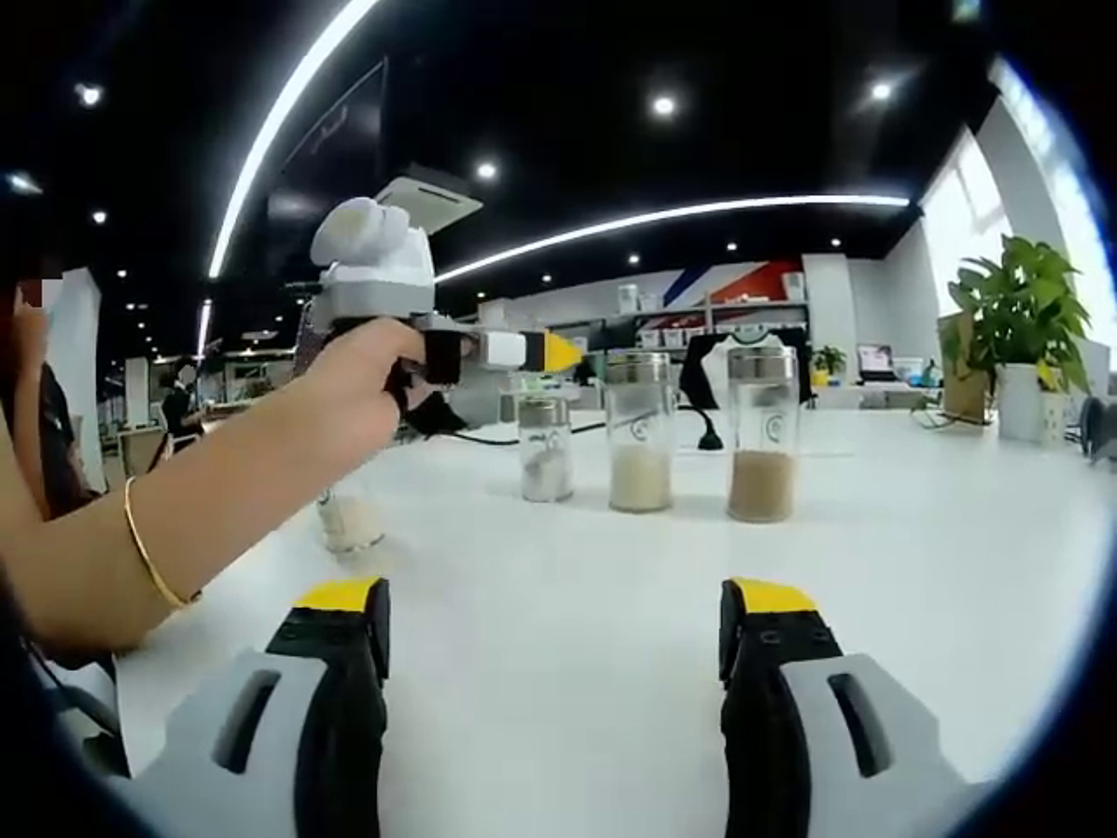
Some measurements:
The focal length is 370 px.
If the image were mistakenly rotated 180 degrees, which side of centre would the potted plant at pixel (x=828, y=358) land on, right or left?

left

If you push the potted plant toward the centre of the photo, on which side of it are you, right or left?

right

